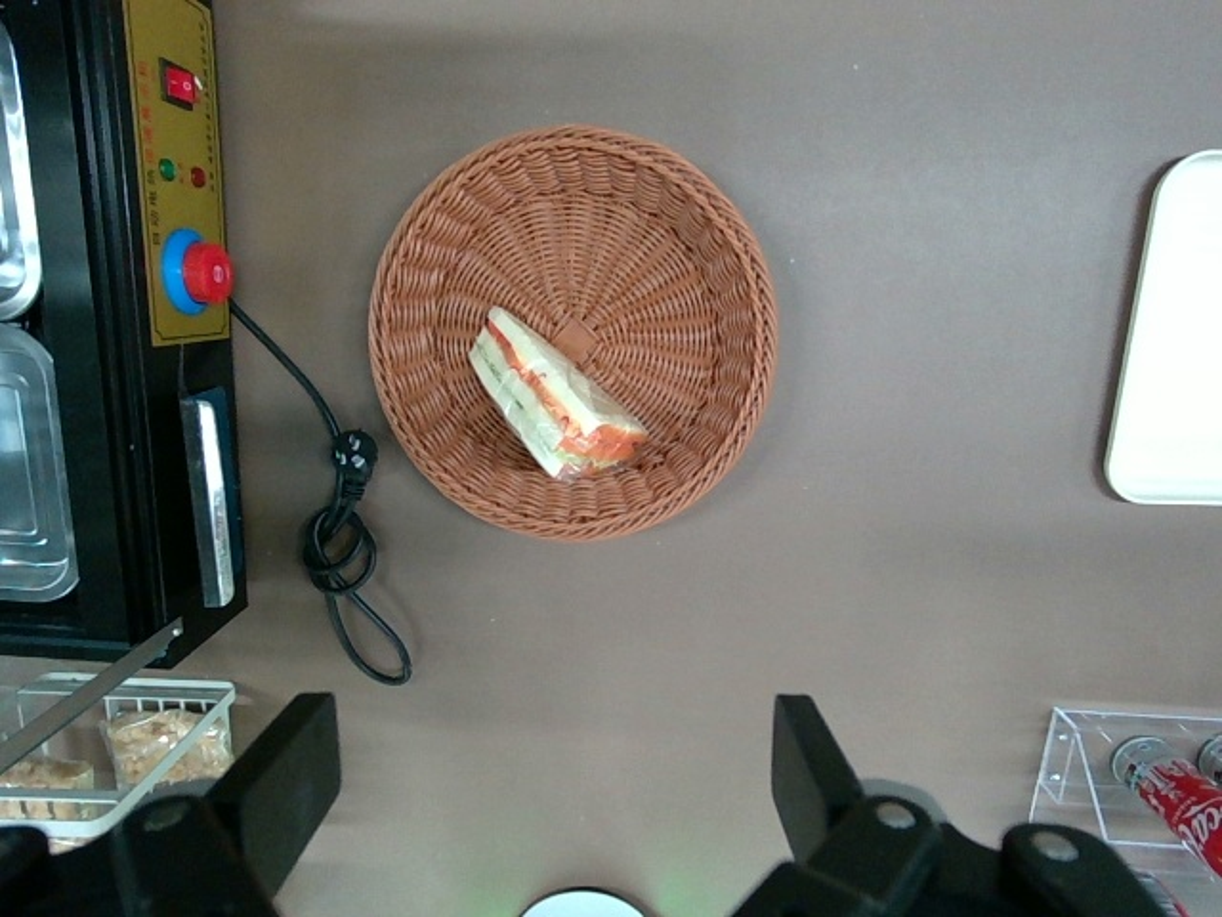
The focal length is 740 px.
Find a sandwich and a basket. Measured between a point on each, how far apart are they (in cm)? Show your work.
Sandwich: at (554, 398), depth ~ 49.0 cm
Basket: at (667, 230), depth ~ 54.7 cm
Difference in the image plane ~ 15.2 cm
Depth difference = 54.7 - 49.0 = 5.7 cm
Straight-line distance = sqrt(difference in the image plane**2 + depth difference**2) = sqrt(15.2**2 + 5.7**2) = 16.2 cm
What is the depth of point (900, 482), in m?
0.604
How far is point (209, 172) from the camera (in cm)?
53.3
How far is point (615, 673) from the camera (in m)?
0.652
